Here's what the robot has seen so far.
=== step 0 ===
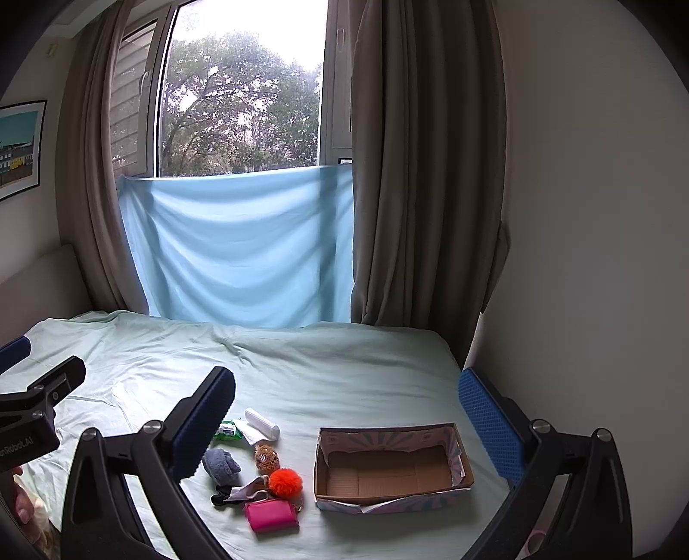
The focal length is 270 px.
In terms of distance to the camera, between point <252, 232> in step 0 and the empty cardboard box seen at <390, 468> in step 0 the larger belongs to point <252, 232> in step 0.
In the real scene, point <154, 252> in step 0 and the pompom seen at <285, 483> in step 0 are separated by 49 inches, point to point.
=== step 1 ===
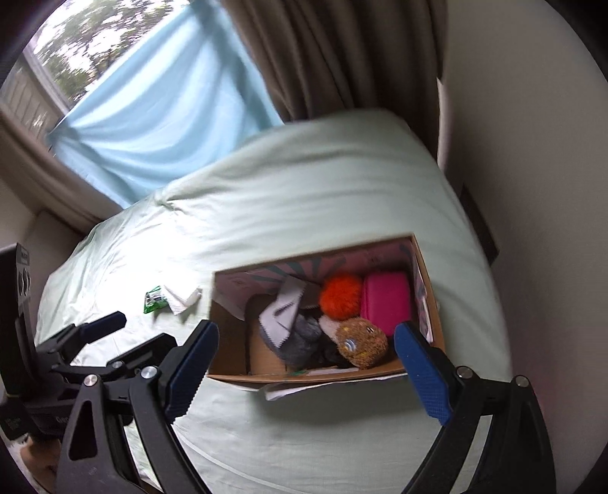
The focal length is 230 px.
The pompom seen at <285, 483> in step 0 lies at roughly 17 inches from the camera.
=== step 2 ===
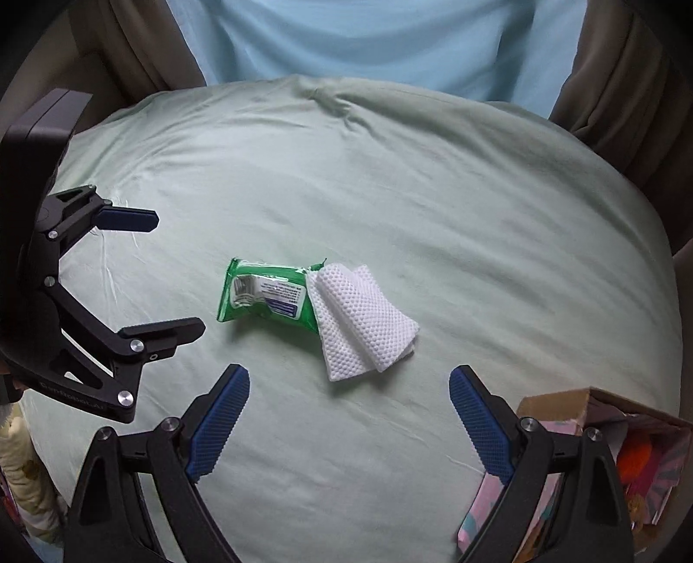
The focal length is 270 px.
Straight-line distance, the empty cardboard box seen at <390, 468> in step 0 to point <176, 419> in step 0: 23 inches.
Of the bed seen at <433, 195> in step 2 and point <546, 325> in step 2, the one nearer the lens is point <546, 325> in step 2.
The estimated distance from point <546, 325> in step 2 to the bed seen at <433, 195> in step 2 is 8 inches.
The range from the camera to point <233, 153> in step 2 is 14 inches.
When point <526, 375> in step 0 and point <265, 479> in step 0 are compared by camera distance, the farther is point <526, 375> in step 0.
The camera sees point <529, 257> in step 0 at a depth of 27 inches.
